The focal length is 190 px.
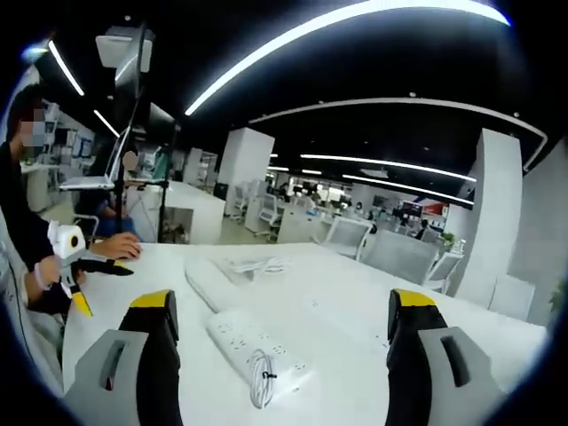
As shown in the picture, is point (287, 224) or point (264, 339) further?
point (287, 224)

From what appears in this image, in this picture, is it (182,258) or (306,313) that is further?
(182,258)

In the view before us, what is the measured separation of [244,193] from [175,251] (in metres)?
3.758

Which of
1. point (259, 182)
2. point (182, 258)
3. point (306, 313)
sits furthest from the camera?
point (259, 182)

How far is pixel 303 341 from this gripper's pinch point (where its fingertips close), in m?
0.286

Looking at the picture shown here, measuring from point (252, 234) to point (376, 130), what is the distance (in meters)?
3.244

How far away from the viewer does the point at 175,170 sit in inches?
192.79

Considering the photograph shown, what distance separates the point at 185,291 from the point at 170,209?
1.865 metres

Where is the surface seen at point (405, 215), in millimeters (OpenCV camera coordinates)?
(3038, 68, 3975)

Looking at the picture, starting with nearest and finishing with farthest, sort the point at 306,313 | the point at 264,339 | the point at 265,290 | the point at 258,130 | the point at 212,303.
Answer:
the point at 264,339, the point at 212,303, the point at 306,313, the point at 265,290, the point at 258,130

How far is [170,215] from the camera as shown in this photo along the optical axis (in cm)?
195.0

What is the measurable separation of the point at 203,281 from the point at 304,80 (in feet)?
9.429

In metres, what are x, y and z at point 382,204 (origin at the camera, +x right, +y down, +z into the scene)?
(2.590, -0.206, 4.391)

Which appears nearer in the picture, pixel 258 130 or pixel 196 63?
pixel 196 63

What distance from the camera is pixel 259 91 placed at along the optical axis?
9.523 ft

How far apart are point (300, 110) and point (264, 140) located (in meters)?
2.014

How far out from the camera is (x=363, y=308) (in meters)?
0.479

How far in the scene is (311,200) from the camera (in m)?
4.377

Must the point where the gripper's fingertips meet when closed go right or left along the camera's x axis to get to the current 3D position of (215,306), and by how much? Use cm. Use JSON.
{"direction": "left", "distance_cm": 16.4}

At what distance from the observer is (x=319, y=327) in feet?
1.232

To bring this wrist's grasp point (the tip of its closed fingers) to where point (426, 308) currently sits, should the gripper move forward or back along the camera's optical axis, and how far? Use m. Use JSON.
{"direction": "back", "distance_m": 0.058}

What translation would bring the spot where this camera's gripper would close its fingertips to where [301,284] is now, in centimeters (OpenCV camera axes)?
(4.9, 18.2, 45.9)

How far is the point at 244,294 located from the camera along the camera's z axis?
1.500 ft

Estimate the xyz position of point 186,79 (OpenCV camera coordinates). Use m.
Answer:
(-1.811, -2.507, 2.530)

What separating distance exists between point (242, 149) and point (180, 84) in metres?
2.380

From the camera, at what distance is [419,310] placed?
0.230 feet

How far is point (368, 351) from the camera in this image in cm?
29.2
